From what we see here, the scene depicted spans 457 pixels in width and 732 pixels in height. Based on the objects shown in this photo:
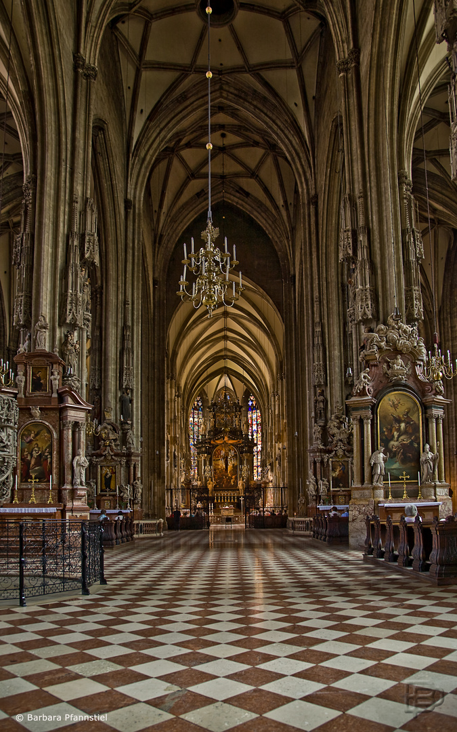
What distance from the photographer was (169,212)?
30953 mm

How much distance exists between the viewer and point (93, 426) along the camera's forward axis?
65.7 feet

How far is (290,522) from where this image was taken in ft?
77.2

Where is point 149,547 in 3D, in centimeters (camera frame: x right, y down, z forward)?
(-212, 489, 1628)

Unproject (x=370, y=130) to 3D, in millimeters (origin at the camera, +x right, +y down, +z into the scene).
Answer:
(3613, -5978, 15312)

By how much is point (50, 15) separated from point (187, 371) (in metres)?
35.7

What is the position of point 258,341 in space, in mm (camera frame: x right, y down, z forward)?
(2242, -1818, 44344)

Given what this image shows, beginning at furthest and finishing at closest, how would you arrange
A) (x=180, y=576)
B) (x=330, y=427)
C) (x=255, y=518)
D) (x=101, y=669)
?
(x=255, y=518)
(x=330, y=427)
(x=180, y=576)
(x=101, y=669)

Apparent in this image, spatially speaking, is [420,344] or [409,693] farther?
[420,344]

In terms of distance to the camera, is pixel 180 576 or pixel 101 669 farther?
pixel 180 576

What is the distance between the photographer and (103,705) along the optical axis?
339cm

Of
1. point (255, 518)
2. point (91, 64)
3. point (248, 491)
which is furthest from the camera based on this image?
point (248, 491)

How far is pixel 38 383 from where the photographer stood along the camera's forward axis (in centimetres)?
1340

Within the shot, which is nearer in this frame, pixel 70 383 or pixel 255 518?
pixel 70 383

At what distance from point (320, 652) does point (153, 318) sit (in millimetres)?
27221

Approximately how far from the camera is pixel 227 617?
230 inches

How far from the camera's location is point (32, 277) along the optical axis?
14.4m

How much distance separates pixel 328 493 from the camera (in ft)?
66.3

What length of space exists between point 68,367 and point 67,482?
8.65ft

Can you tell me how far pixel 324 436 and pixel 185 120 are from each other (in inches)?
555

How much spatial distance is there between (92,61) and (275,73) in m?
9.37

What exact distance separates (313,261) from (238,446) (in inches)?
1412

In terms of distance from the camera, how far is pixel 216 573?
971cm
